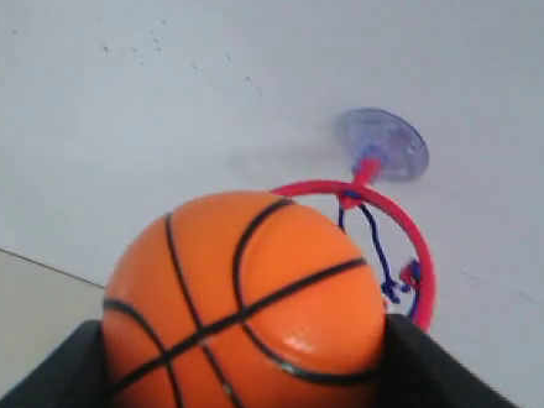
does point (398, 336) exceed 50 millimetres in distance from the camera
yes
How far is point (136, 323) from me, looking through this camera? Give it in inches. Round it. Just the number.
4
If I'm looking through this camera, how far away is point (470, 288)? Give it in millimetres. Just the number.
300
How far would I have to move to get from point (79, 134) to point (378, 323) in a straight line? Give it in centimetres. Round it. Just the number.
32
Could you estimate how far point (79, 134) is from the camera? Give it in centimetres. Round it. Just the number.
39
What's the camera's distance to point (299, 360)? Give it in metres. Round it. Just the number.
0.10
